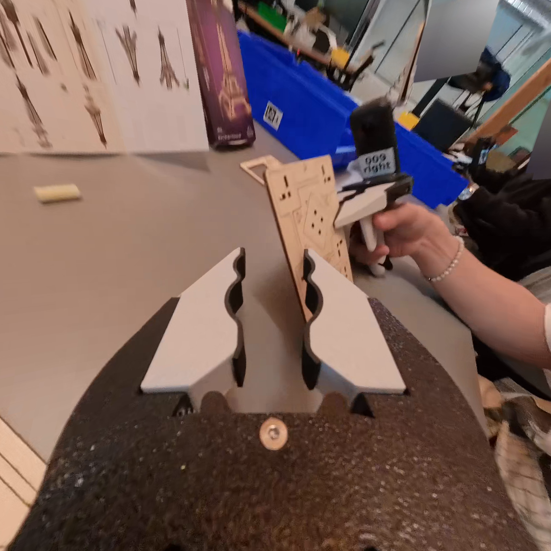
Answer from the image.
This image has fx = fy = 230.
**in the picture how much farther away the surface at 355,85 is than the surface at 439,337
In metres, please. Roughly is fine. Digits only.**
4.11

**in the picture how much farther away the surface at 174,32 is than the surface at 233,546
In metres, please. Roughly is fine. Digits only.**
0.19

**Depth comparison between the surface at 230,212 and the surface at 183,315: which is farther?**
surface at 230,212

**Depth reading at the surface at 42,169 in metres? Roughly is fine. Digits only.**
0.19

